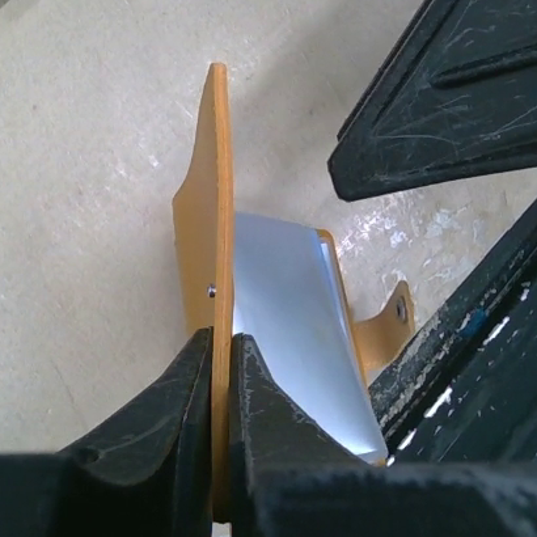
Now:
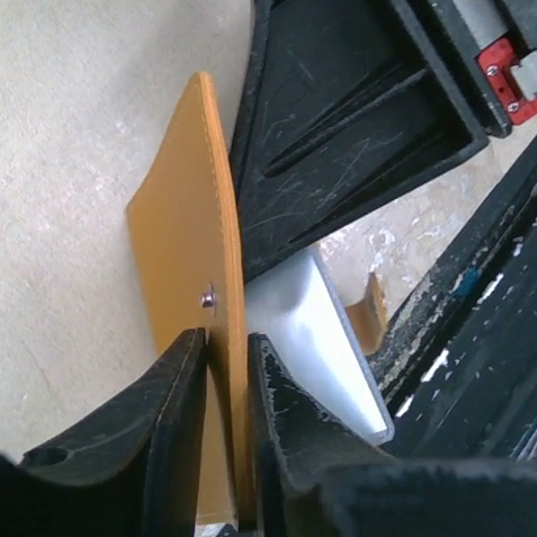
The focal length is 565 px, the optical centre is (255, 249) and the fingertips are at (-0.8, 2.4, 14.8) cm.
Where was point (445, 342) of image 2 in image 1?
[450, 380]
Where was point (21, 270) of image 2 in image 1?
[53, 292]
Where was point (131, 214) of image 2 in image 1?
[158, 244]
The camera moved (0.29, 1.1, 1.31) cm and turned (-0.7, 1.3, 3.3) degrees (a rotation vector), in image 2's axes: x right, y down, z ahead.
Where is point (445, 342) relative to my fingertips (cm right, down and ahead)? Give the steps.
Same point in image 1: (450, 380)
Lens distortion: small
With the camera's turn undone = (450, 380) rotated by (0.7, -1.3, -3.3) degrees = (442, 361)
Disparity in y = 361 - 342 = 19 px
Pixels from centre = 361 - 249 = 112 px
Depth = (focal length × move down - pixels from centre × move ahead) / disparity = (565 × 1.1 - 112 × 1.31) / 19 = (621.5 - 146.72) / 19 = 474.78 / 19 = 25.0 cm
Right of the camera = (x - centre x) × depth / focal length = (445 - 255) × 25.0 / 565 = 8.4 cm
Down from the camera = (y - centre y) × depth / focal length = (342 - 249) × 25.0 / 565 = 4.1 cm
Offset = (right, down, depth) - fingertips = (8.4, 4.1, 25.0) - (-0.8, 2.4, 14.8) = (9.2, 1.7, 10.2) cm
Would the fingertips close on that exact spot? no
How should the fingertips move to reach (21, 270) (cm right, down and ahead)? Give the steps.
Same point in image 1: (53, 292)
Lens distortion: small
With the camera's turn undone = (53, 292) rotated by (0.7, -1.3, -3.3) degrees = (41, 297)
Disparity in y = 297 - 270 = 27 px
Pixels from centre = 297 - 249 = 48 px
Depth = (focal length × move down - pixels from centre × move ahead) / disparity = (565 × 1.1 - 48 × 1.31) / 27 = (621.5 - 62.88) / 27 = 558.62 / 27 = 20.7 cm
Right of the camera = (x - centre x) × depth / focal length = (21 - 255) × 20.7 / 565 = -8.6 cm
Down from the camera = (y - centre y) × depth / focal length = (270 - 249) × 20.7 / 565 = 0.8 cm
Offset = (right, down, depth) - fingertips = (-8.6, 0.8, 20.7) - (-0.8, 2.4, 14.8) = (-7.8, -1.6, 5.9) cm
Would the fingertips close on that exact spot? no
